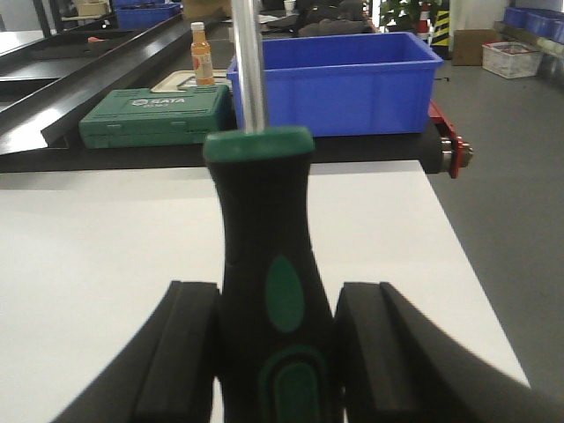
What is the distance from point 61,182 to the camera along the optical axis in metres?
1.024

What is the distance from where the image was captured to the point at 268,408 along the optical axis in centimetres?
9.6

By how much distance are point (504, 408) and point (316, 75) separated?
37.44 inches

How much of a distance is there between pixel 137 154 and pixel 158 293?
502 mm

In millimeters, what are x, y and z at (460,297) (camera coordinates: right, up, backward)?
(255, -141, -621)

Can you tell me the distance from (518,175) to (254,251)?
8.775 feet

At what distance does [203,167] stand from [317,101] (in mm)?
312

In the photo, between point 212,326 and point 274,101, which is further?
point 274,101

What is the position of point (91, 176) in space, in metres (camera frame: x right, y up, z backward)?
(-0.450, 0.050, -1.042)

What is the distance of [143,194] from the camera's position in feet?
3.130

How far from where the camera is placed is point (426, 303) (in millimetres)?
615

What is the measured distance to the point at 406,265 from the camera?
0.688 metres

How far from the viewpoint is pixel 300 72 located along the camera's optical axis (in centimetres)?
95.8

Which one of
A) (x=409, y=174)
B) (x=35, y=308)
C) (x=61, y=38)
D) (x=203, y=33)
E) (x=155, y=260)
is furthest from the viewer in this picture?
(x=61, y=38)

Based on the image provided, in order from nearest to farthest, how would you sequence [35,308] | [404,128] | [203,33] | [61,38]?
[35,308] → [404,128] → [203,33] → [61,38]

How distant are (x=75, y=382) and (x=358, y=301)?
1.842 ft

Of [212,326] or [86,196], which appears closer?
[212,326]

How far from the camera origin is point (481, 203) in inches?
86.79

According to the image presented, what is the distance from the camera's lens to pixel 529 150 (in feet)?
8.839

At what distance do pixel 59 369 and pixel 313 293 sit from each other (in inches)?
23.04

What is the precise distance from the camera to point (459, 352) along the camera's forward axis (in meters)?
0.083

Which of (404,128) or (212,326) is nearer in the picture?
(212,326)

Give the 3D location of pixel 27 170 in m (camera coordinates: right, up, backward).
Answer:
(-0.628, 0.068, -1.092)
